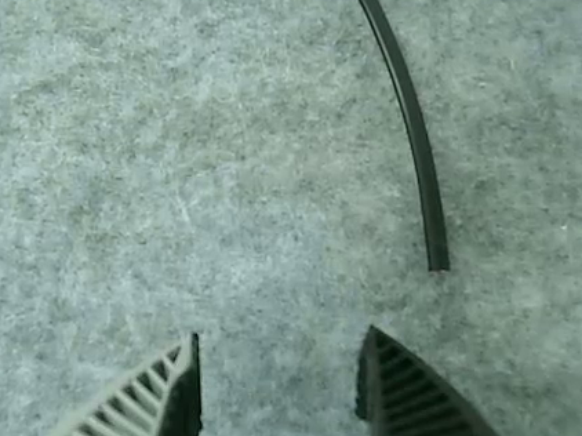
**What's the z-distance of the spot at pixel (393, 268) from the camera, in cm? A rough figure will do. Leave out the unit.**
17

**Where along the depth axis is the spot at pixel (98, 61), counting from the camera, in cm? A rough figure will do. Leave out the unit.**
19

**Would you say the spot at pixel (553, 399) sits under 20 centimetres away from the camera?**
yes

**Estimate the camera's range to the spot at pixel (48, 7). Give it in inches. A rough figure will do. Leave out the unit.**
8

